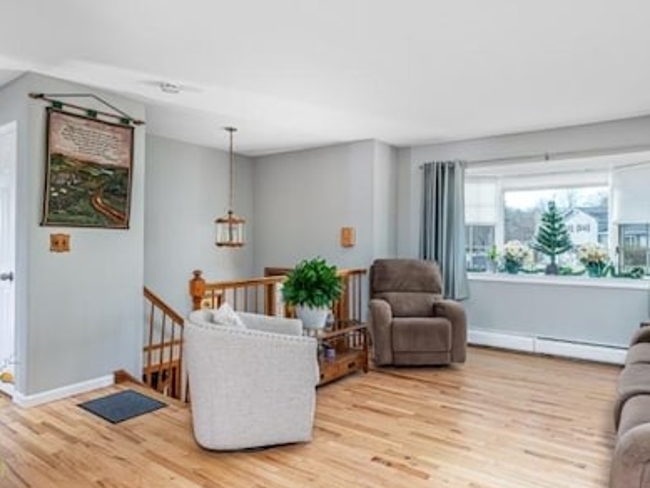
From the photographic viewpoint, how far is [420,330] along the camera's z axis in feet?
13.8

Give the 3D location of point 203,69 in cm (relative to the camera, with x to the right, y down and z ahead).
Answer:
(-84, -123, 324)

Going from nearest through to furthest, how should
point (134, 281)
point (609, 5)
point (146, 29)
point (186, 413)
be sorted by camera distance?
point (609, 5), point (146, 29), point (186, 413), point (134, 281)

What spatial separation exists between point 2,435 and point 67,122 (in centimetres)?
222

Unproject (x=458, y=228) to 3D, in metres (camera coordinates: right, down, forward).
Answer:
(1.56, -0.18, 5.08)

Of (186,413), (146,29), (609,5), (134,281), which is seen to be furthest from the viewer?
(134,281)

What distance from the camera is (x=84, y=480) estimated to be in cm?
241

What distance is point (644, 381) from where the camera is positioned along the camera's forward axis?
7.76ft

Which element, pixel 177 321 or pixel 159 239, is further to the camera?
pixel 159 239

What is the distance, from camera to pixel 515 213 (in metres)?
5.12

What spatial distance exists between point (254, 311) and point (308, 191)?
170cm

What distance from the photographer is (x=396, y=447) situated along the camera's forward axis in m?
2.69

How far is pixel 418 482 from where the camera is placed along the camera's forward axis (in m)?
2.29

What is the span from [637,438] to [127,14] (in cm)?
304

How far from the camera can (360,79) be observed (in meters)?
3.32

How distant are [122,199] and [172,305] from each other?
201 cm

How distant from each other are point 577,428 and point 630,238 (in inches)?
97.3

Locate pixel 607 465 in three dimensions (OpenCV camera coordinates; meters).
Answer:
(1.58, 1.24, 2.38)

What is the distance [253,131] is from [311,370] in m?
3.11

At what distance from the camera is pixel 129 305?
3.99 m

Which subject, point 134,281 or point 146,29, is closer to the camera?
point 146,29

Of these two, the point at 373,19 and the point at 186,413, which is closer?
the point at 373,19

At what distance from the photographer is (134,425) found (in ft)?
10.1
